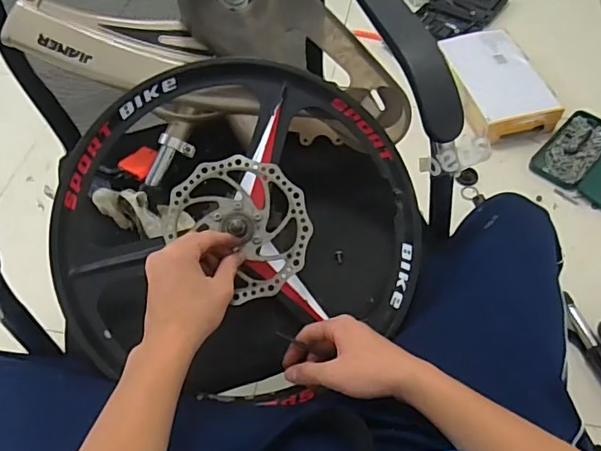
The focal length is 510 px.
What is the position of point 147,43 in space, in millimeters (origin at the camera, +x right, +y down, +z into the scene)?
(-193, -229, 639)

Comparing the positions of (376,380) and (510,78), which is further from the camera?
(510,78)

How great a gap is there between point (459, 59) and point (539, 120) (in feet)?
0.951

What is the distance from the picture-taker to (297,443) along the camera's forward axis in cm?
45.6

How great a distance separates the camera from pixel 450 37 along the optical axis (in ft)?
4.861

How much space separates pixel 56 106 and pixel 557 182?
108.5cm

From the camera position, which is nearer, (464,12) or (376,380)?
(376,380)

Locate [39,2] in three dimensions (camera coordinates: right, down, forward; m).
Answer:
(-0.322, -0.275, 0.627)

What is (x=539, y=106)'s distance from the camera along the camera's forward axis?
1.285m

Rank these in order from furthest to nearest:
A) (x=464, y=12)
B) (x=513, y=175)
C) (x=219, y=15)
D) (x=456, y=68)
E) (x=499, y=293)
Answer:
(x=464, y=12) → (x=456, y=68) → (x=513, y=175) → (x=219, y=15) → (x=499, y=293)

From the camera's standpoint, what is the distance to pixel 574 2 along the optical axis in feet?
5.405

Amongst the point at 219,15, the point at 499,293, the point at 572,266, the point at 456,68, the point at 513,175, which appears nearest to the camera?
the point at 499,293

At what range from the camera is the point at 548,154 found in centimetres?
126.2

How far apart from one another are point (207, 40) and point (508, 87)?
0.980m

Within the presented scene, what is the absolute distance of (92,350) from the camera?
0.550 metres

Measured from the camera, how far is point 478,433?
1.291ft

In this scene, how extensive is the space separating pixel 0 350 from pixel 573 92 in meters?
1.442

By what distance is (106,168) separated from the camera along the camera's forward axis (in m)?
0.708

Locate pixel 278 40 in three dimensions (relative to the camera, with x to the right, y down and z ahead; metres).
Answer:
(-0.027, -0.232, 0.638)

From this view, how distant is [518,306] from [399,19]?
1.124ft

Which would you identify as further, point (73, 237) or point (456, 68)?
point (456, 68)

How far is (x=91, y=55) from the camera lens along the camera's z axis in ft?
2.074

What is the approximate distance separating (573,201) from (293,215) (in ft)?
2.986
